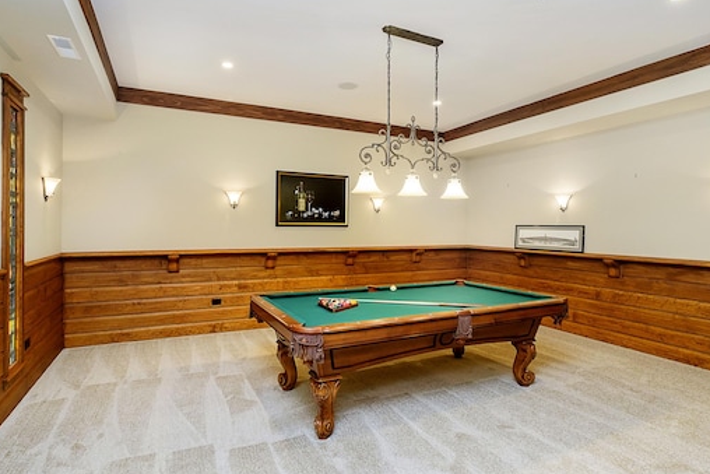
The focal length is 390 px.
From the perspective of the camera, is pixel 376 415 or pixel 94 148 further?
pixel 94 148

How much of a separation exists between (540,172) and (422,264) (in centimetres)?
221

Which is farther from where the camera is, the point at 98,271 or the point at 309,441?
the point at 98,271

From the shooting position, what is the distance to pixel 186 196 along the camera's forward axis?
15.8 ft

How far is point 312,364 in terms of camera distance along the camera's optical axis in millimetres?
2459

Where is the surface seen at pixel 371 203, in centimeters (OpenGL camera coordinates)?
(24, 53, -600)

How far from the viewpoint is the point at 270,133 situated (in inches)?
206

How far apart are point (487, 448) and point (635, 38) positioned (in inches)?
135

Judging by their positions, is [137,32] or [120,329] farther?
[120,329]

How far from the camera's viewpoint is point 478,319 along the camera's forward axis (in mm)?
3043

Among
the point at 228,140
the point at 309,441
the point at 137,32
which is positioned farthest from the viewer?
the point at 228,140

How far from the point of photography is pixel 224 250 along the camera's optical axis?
4906mm

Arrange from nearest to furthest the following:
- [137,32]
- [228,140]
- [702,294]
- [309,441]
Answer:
[309,441] < [137,32] < [702,294] < [228,140]

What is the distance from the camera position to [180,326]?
15.5 ft

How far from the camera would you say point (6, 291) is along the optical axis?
2776 millimetres

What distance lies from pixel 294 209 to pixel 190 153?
151cm

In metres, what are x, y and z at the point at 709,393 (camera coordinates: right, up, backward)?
(2.93, -1.29, -3.41)

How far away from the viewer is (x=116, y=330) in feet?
14.6

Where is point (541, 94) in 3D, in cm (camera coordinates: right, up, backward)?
(223, 172, -469)

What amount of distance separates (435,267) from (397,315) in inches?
150

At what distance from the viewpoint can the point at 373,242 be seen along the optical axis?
19.8 feet

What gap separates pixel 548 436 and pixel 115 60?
15.7ft

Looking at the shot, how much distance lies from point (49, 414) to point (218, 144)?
329 centimetres
